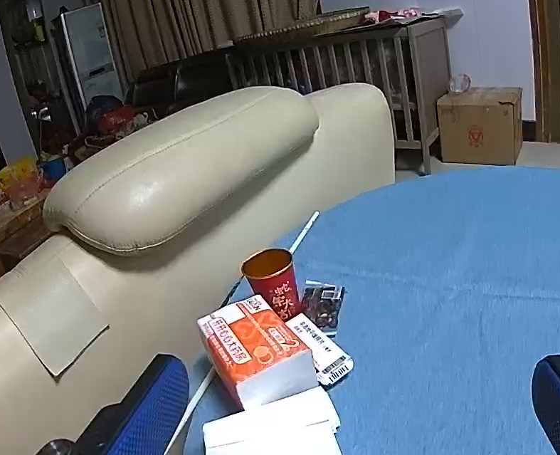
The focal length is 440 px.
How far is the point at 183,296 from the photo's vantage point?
0.632 metres

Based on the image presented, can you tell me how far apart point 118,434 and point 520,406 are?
40.9 cm

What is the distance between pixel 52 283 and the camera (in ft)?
1.673

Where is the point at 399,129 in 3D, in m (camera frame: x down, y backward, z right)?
(-0.531, -2.245, 0.629)

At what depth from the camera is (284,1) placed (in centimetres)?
289.5

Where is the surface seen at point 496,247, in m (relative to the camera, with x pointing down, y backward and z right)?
(0.029, -0.602, 0.324)

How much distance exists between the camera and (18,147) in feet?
11.574

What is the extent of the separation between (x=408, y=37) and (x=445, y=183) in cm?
143.1

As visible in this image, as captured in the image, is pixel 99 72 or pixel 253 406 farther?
pixel 99 72

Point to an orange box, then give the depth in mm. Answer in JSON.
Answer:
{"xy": [252, 354], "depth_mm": 432}

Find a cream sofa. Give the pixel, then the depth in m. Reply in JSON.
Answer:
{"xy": [171, 168], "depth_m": 0.591}

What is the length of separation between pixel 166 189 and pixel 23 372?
0.991ft

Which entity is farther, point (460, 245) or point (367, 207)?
point (367, 207)

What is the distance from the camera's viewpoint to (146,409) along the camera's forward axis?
0.323ft

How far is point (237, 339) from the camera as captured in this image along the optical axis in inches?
18.02

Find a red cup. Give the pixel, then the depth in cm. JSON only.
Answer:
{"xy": [271, 280], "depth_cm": 54.7}

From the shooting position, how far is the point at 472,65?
2.426 meters

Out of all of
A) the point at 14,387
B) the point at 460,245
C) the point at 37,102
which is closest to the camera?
the point at 14,387

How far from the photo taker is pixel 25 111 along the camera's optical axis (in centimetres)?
361.6

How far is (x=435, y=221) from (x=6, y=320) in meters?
0.666
